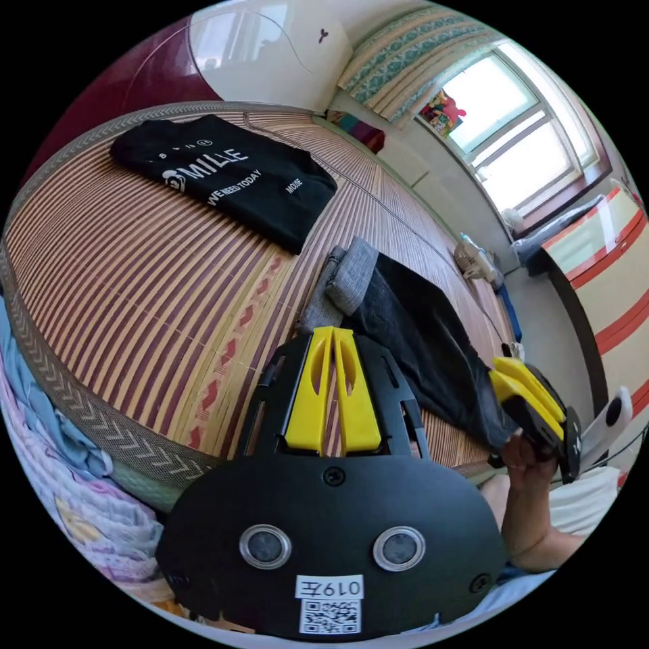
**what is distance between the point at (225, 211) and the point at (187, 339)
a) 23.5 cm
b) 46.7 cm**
a)

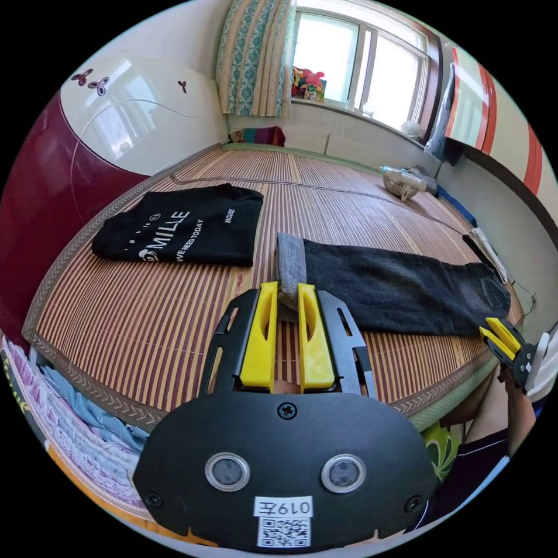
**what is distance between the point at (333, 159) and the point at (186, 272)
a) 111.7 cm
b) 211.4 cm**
b)

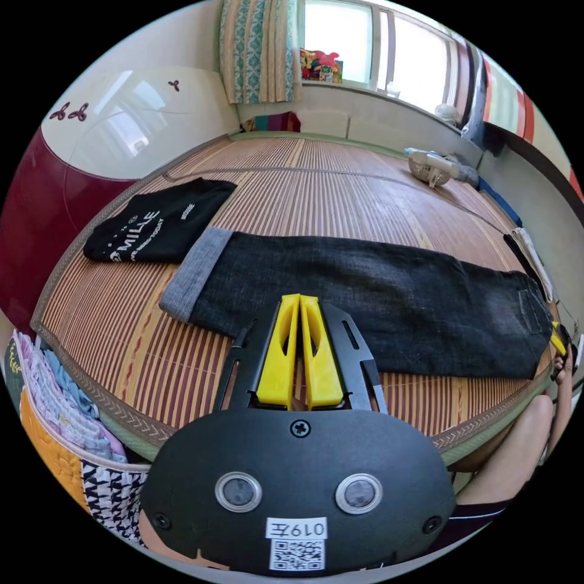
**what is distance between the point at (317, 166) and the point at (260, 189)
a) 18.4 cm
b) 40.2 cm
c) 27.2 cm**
b)

